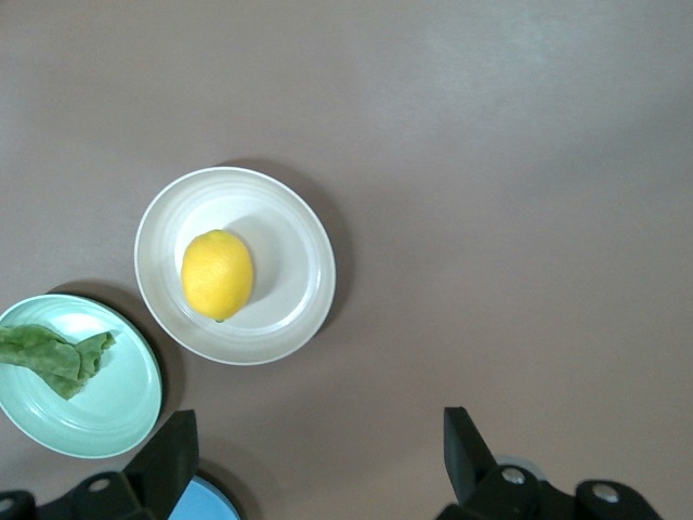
If the image were rotated 90 degrees clockwise, would the lemon be above or below the lettuce? Answer: below
Is the list [the lemon, the lettuce] already sorted by image x from smallest to largest, with x growing rightward? Answer: no
